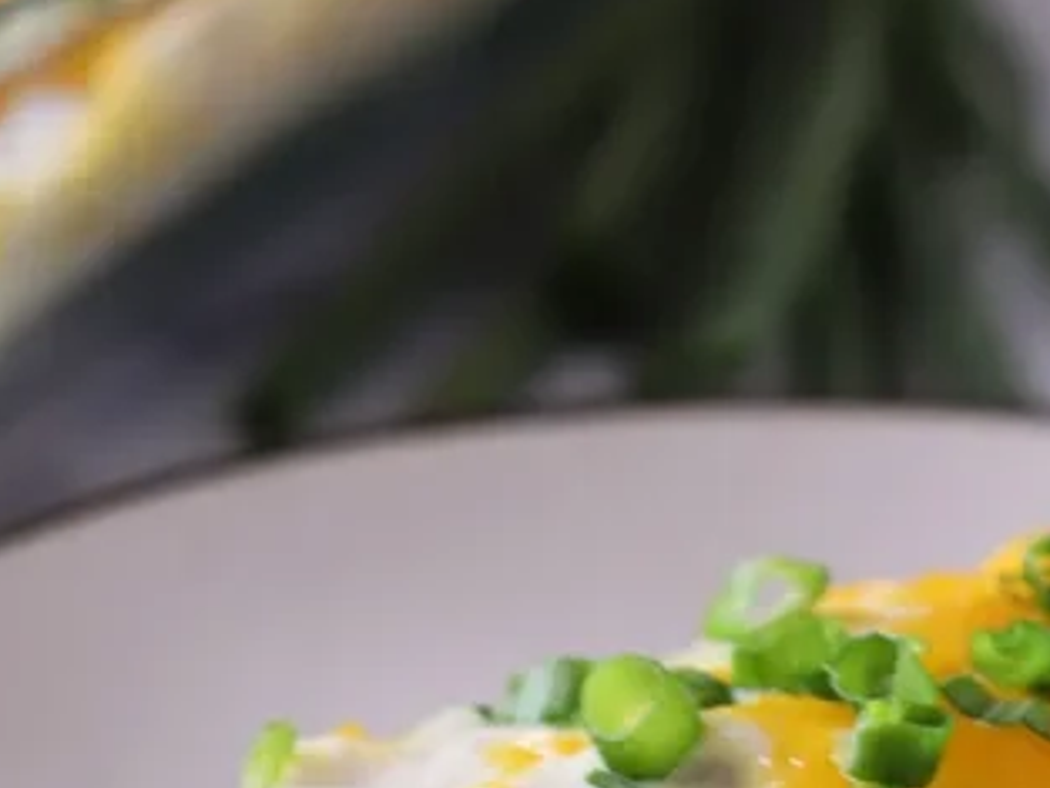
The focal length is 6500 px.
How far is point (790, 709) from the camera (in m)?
0.490
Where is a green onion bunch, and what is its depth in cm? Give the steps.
Pixel: (756, 152)
Edges: (239, 410), (1024, 48)
Size in the image = √((1024 − 239)² + (410 − 48)²) = 864 px
Physical size ≈ 9.0 cm
Distance from the camera = focal length × physical size ÷ size in the image = 6500 × 9.0 ÷ 864 = 67.7 cm
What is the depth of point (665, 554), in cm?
57.9
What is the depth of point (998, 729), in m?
0.488
